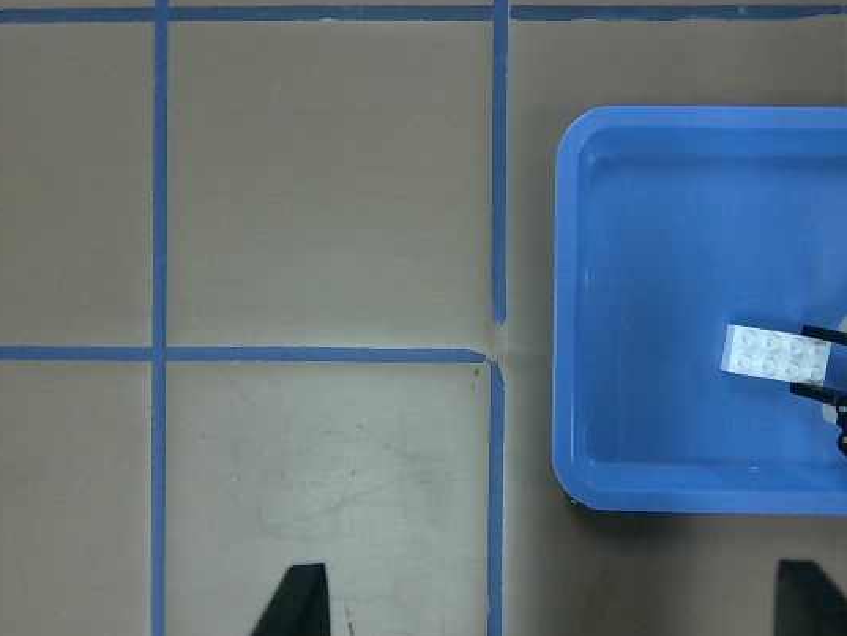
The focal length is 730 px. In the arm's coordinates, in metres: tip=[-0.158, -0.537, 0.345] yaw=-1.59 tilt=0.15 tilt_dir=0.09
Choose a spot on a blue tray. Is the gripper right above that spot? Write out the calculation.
Blue tray: at (704, 218)
Spot straight below the gripper: (530, 406)
Offset right in the image ≈ 0.123 m
Offset up in the image ≈ 0.128 m
Image right, in the arm's axes = (cos(yaw), sin(yaw)) = (cos(-1.59), sin(-1.59)) = (-0.019, -1.000)
Image up, in the arm's axes = (-sin(yaw), cos(yaw)) = (1.000, -0.019)
Move = offset right × image right + offset up × image up = 0.123 × (-0.019, -1.000) + 0.128 × (1.000, -0.019) = (0.126, -0.125) m
Target = tip + move = (-0.158, -0.537) + (0.126, -0.125) = (-0.032, -0.662) m
Distance to move = √(0.126² + (-0.125)²) = 0.177 m
Lined up (within 0.02 m)? 0.177 ≥ 0.02, so no
